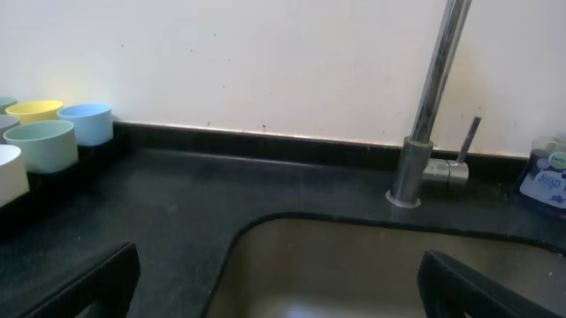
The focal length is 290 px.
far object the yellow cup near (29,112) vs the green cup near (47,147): The yellow cup
